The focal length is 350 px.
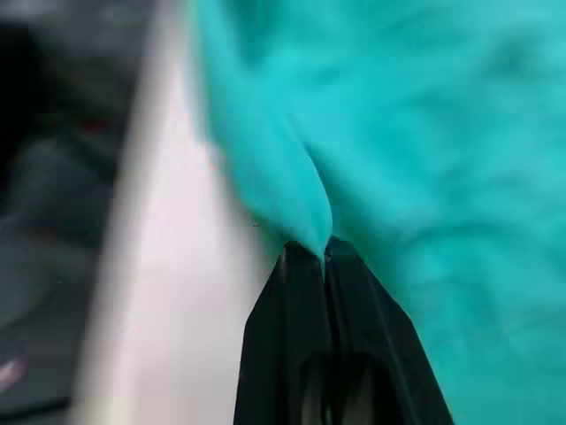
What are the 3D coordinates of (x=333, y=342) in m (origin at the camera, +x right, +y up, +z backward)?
(0.009, -0.023, -0.063)

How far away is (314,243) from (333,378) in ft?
0.097

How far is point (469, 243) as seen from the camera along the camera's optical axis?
12.7cm

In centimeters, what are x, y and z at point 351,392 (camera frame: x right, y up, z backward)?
(1.2, -3.1, -6.1)

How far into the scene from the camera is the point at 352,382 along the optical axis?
0.061 meters

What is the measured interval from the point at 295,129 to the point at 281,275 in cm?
5.8

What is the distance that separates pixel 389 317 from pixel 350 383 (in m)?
0.014

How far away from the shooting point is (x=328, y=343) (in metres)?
0.062

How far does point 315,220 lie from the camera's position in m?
0.086

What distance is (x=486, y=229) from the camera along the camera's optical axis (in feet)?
0.422

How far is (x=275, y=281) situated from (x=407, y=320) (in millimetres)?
26

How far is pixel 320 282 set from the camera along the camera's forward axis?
2.85 inches

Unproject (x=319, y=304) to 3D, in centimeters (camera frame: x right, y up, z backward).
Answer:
(0.7, -1.8, -6.8)

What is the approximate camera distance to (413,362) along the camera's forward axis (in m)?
0.059

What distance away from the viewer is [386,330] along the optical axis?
62 millimetres

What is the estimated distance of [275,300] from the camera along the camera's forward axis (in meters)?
0.068
